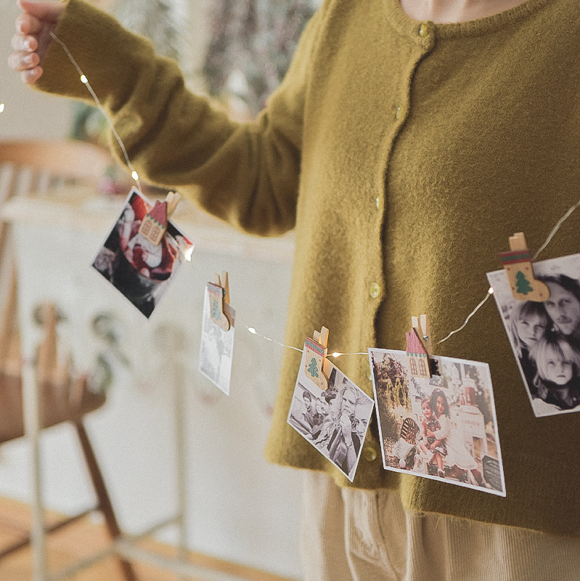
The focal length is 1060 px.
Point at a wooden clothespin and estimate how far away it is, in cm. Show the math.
Position in the image: (523, 271)
Edge pixels: (509, 237), (537, 302)
Apparent span = sqrt((537 - 509)**2 + (302 - 237)**2) = 71 px
True span ~ 5.0 cm
Distance from the camera = focal length * true span / apparent span = 1060 * 5.0 / 71 = 74.6 cm
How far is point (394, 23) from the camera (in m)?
0.888
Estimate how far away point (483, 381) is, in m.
0.759
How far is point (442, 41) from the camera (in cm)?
85.7
